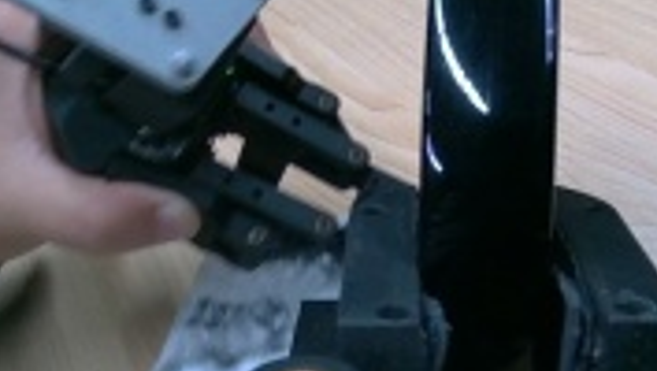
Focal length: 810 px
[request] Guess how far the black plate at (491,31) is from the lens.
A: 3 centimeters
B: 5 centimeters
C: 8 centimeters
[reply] C
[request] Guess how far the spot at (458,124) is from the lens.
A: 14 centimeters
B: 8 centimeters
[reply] B
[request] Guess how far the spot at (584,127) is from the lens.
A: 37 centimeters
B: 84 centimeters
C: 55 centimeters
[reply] A
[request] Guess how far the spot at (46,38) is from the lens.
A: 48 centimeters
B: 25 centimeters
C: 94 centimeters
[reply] B
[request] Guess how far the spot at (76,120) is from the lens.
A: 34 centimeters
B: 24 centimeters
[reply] B
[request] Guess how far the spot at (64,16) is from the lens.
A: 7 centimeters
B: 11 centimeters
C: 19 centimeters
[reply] C
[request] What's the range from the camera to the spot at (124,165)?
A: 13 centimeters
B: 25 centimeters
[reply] B
